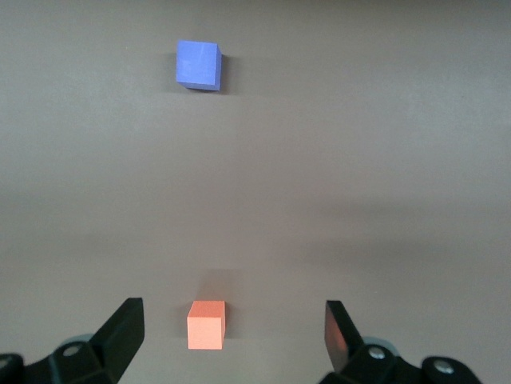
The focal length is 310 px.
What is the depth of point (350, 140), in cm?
54.8
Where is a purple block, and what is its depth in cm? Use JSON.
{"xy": [197, 66], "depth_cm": 47.1}
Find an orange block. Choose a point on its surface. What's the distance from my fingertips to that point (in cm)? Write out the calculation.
Where the fingertips would meet: at (237, 305), depth ≈ 16.4 cm
Orange block: at (205, 324), depth ≈ 54.5 cm
Ahead = object depth - fingertip depth = 54.5 - 16.4 = 38.1 cm
Right of the fingertips ≈ -8.1 cm
Down from the fingertips ≈ 17.2 cm
Total distance = √(ahead² + right² + down²) = √(38.1² + (-8.1)² + 17.2²) = 42.6 cm
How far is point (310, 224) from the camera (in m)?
0.574
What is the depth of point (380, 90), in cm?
53.4
